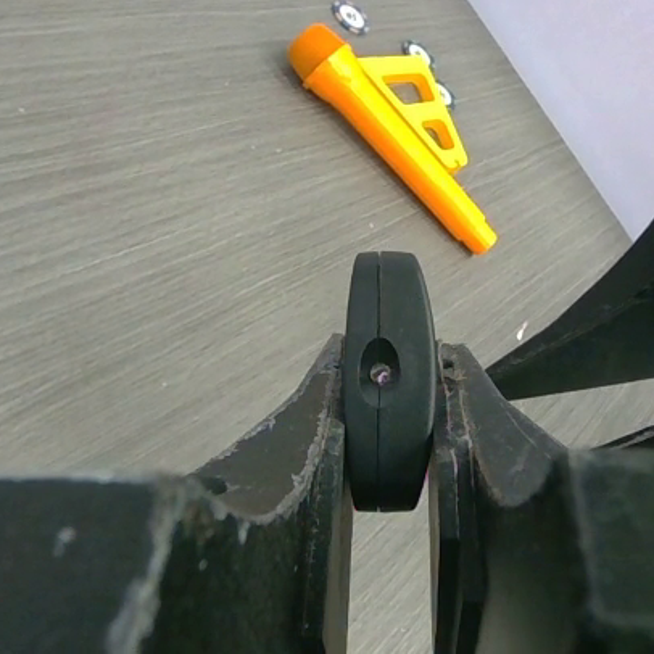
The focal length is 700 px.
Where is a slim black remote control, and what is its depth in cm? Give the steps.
Pixel: (389, 414)
Edges: (389, 252), (389, 511)
Apparent size = 511 − 252 = 259 px
Actual size ≈ 3.8 cm
Depth = focal length × actual size ÷ apparent size = 700 × 3.8 ÷ 259 = 10.3 cm
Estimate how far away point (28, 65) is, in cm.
42.6
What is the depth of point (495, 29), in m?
0.873
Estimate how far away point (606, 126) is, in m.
0.830
